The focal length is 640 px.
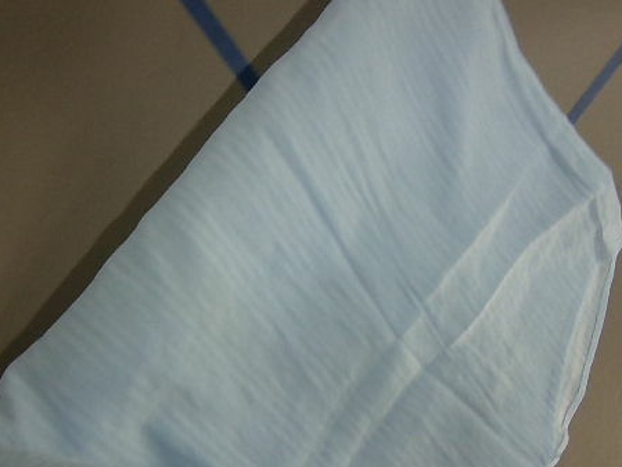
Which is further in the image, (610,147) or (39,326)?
(610,147)

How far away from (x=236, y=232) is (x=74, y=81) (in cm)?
10.1

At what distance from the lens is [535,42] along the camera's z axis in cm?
43.0

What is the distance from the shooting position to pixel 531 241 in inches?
17.24

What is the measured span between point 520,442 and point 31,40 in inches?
15.31

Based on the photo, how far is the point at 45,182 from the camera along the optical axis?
27.4 centimetres

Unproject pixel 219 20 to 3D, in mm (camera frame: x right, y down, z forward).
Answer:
(-44, -103, 312)

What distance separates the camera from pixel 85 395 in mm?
287

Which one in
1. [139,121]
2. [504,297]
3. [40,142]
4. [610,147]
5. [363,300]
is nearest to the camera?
[40,142]

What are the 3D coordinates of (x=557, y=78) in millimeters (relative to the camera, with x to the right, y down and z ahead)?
(164, -103, 445)

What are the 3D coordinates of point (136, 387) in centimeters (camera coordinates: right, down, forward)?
(-8.3, 7.3, 30.0)

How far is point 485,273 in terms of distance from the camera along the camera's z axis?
418mm

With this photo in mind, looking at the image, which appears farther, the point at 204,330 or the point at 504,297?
the point at 504,297

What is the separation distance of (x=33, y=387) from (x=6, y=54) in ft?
0.47

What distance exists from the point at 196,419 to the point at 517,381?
234mm

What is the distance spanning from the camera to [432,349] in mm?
400

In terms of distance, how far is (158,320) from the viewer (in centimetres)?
30.3

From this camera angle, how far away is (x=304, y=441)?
35.6cm

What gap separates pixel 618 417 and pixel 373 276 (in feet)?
0.92

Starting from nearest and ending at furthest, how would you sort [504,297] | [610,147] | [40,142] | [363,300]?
[40,142]
[363,300]
[504,297]
[610,147]

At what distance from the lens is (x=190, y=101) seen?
0.31 m

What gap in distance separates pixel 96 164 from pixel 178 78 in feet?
0.19

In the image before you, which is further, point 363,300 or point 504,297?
point 504,297
